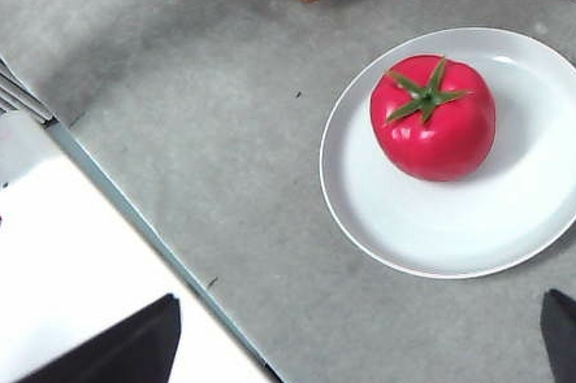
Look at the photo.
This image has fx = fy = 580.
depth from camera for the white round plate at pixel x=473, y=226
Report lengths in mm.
371 millimeters
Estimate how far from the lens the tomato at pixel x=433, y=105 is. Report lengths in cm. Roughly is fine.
35 centimeters
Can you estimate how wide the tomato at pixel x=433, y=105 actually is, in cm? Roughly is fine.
8 centimeters
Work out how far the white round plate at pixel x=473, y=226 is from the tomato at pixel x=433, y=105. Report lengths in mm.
83 millimeters
